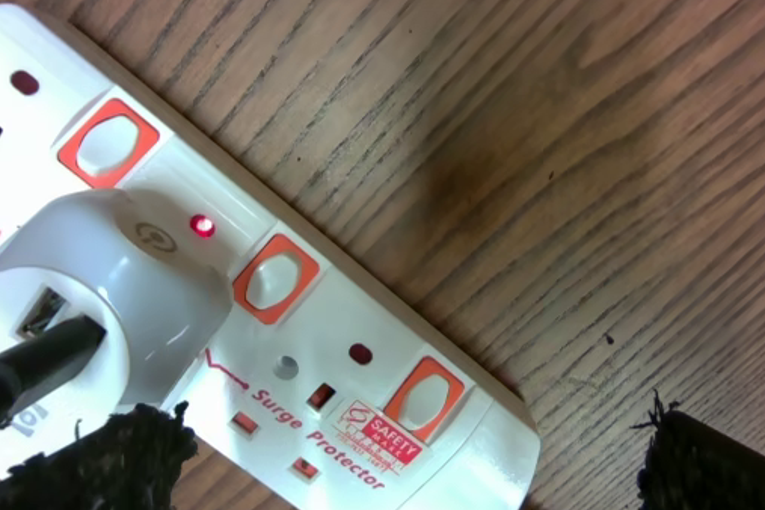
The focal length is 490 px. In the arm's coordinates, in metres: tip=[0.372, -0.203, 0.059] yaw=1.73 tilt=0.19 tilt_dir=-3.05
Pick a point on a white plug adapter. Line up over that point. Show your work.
White plug adapter: at (106, 288)
Where the gripper would land: (416, 336)
Error right in the picture ≈ -0.062 m
Error up in the picture ≈ 0.026 m
Picture right, in the arm's axes = (cos(yaw), sin(yaw)) = (cos(1.73), sin(1.73)) = (-0.159, 0.987)
Picture up, in the arm's axes = (-sin(yaw), cos(yaw)) = (-0.987, -0.159)
Move = error right × picture right + error up × picture up = -0.062 × (-0.159, 0.987) + 0.026 × (-0.987, -0.159) = (-0.016, -0.065) m
Target = tip + move = (0.372, -0.203) + (-0.016, -0.065) = (0.356, -0.268) m
Length of the move = √((-0.016)² + (-0.065)²) = 0.067 m
Lined up before the move (within 0.02 m)? 0.067 ≥ 0.02, so no
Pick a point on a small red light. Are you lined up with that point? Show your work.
Small red light: at (204, 225)
Where the gripper would land: (416, 336)
Error right in the picture ≈ -0.057 m
Error up in the picture ≈ 0.032 m
Picture right, in the arm's axes = (cos(yaw), sin(yaw)) = (cos(1.73), sin(1.73)) = (-0.159, 0.987)
Picture up, in the arm's axes = (-sin(yaw), cos(yaw)) = (-0.987, -0.159)
Move = error right × picture right + error up × picture up = -0.057 × (-0.159, 0.987) + 0.032 × (-0.987, -0.159) = (-0.023, -0.061) m
Target = tip + move = (0.372, -0.203) + (-0.023, -0.061) = (0.349, -0.264) m
Length of the move = √((-0.023)² + (-0.061)²) = 0.065 m
Lined up (within 0.02 m)? 0.065 ≥ 0.02, so no
